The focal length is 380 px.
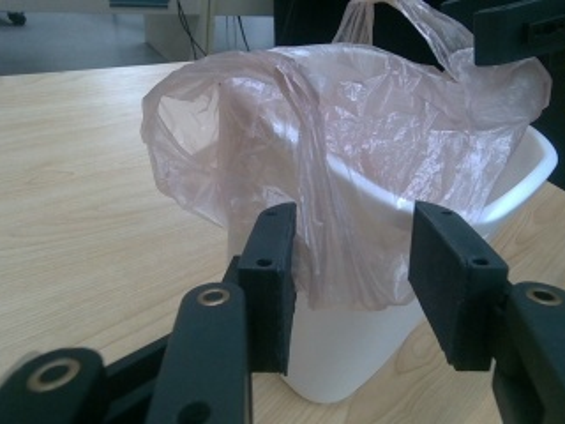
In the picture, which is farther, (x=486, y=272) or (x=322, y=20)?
(x=322, y=20)

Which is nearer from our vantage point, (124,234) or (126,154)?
(124,234)

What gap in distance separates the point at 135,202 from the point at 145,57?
1.831m

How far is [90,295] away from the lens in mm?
247

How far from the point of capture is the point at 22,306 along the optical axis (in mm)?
235

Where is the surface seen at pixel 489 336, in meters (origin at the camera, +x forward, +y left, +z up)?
(0.070, -0.040, -0.024)

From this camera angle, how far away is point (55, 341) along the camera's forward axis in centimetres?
22.2

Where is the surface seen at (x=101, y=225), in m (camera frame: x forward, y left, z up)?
(0.292, 0.131, -0.010)

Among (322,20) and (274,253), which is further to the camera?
(322,20)

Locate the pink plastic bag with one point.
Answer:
(339, 140)

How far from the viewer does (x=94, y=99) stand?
0.422 m

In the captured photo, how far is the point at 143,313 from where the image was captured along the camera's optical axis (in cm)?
24.4

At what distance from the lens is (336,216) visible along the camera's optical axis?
0.102 meters

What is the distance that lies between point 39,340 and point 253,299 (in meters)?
0.202

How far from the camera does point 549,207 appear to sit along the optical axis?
1.415 ft

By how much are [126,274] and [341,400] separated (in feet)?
0.522

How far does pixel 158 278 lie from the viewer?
0.265m

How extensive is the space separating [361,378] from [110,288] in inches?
6.47
